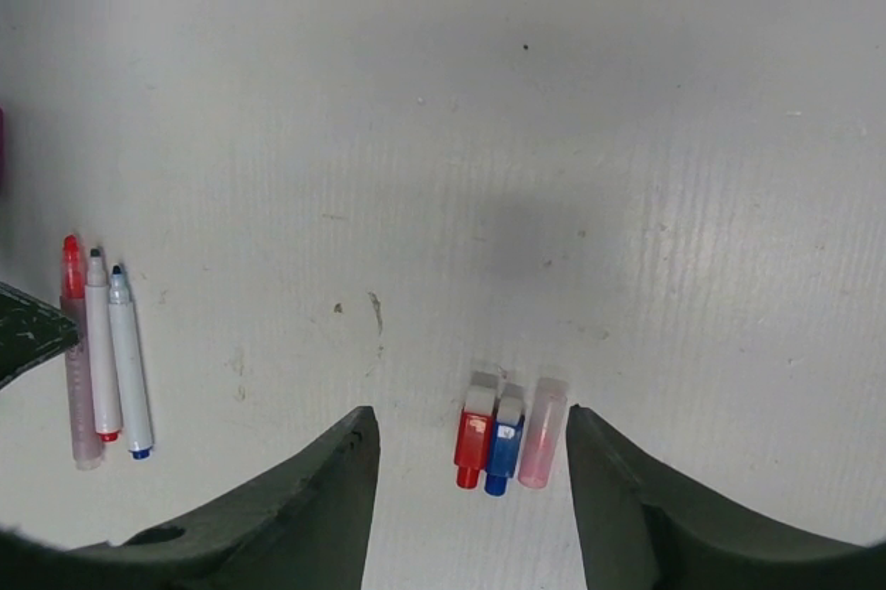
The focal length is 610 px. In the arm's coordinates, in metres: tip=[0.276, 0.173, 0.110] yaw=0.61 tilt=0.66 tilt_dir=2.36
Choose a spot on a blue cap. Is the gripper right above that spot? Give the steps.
Blue cap: pixel (497, 481)
Going straight down, the gripper lands at: (511, 333)
Error right in the image ≈ -0.005 m
Error up in the image ≈ -0.060 m
Image right, in the arm's axes = (cos(yaw), sin(yaw)) = (cos(0.61), sin(0.61)) = (0.820, 0.573)
Image up, in the arm's axes = (-sin(yaw), cos(yaw)) = (-0.573, 0.820)
Move = error right × image right + error up × image up = -0.005 × (0.820, 0.573) + (-0.060) × (-0.573, 0.820) = (0.030, -0.052) m
Goal = tip + move = (0.276, 0.173) + (0.030, -0.052) = (0.306, 0.121) m
Distance to move = √(0.030² + (-0.052)²) = 0.060 m
Lined up (within 0.02 m)? 0.060 ≥ 0.02, so no
